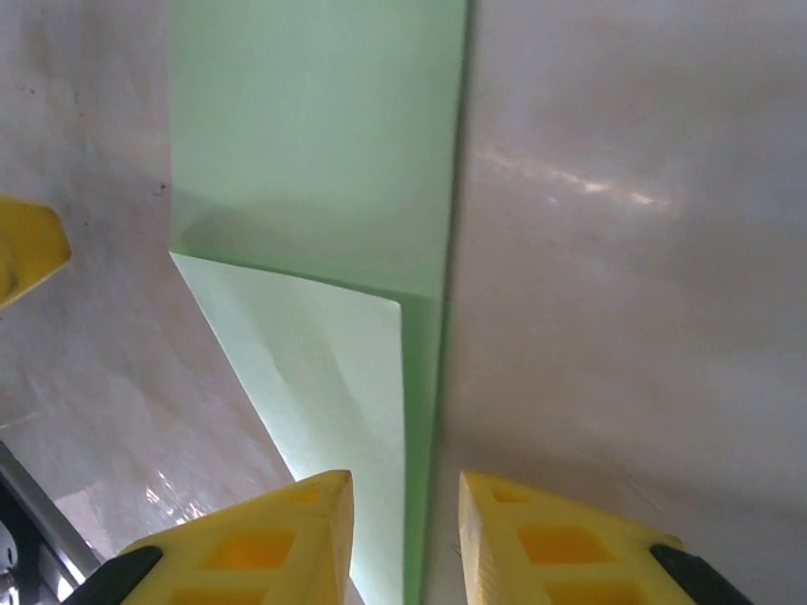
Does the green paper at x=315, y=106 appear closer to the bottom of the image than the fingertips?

no

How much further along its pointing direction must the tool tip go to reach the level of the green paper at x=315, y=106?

~5.6 cm

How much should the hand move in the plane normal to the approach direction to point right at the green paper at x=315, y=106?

2.1 cm left, then 6.5 cm up

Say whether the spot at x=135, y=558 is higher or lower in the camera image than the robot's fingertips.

lower

